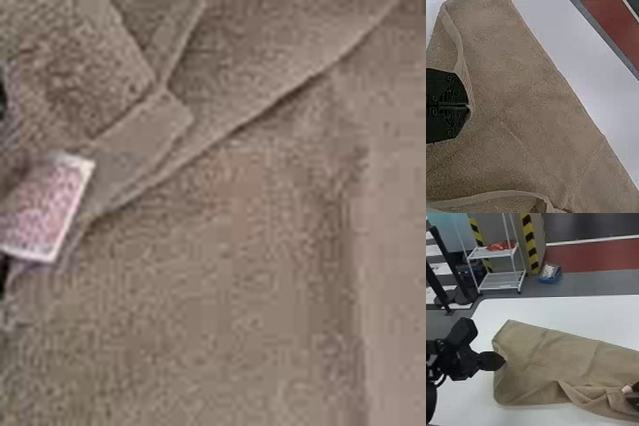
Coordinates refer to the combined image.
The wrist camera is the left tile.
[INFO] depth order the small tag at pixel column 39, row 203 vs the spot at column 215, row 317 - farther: The spot at column 215, row 317.
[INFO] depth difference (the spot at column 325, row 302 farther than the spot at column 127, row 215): 4.1cm.
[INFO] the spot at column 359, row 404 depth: 30.1cm.
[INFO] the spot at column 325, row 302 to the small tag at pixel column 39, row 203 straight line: 11.3cm.
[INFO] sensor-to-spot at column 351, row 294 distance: 30.0cm.
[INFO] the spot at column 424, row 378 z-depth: 31.9cm.
